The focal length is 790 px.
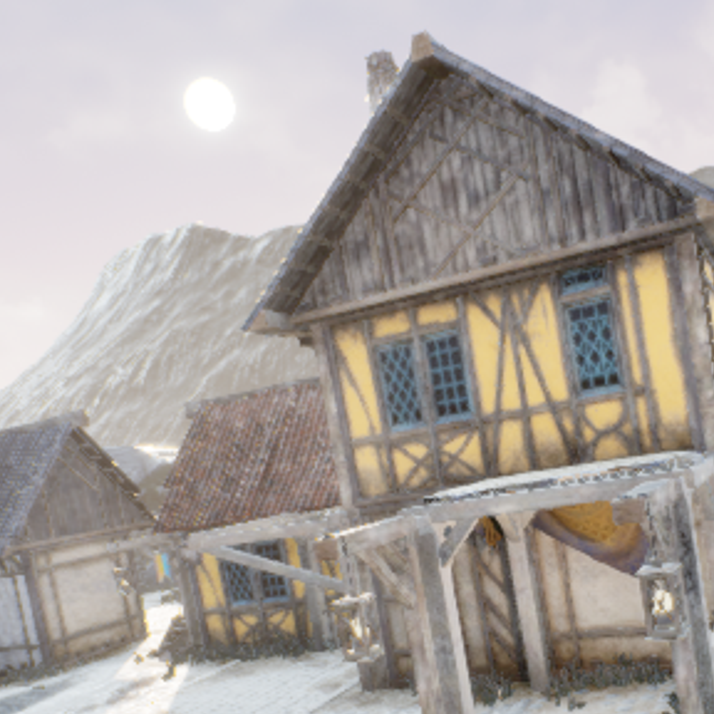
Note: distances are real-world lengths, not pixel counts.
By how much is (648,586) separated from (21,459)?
19.1 meters

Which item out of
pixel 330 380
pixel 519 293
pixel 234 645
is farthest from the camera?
pixel 234 645

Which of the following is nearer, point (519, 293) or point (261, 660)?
point (519, 293)

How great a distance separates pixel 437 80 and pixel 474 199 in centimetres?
169

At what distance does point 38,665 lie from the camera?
65.4ft

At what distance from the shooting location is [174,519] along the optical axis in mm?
18162

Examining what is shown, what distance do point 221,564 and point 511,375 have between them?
30.5 ft

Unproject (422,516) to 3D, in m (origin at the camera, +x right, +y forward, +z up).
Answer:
(0.71, 8.29, -1.69)

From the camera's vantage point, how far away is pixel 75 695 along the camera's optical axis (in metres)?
16.6

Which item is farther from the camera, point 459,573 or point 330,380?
point 330,380

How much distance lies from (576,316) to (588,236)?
106 cm

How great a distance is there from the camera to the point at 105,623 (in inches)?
843

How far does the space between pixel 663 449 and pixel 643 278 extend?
2.31 meters

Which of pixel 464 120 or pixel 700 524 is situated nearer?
pixel 700 524

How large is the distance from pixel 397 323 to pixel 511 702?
229 inches

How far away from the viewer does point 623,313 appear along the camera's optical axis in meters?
10.5

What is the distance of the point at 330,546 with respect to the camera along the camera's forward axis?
6.90 metres

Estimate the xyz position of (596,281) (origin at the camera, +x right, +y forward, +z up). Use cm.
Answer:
(330, 1076, 103)

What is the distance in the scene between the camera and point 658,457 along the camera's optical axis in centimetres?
887

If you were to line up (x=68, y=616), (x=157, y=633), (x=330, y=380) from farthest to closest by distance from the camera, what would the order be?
1. (x=157, y=633)
2. (x=68, y=616)
3. (x=330, y=380)

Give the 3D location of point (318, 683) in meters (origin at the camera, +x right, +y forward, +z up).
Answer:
(-0.67, 13.53, -5.69)

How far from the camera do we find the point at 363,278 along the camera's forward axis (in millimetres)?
12342

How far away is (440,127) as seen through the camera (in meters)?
11.8
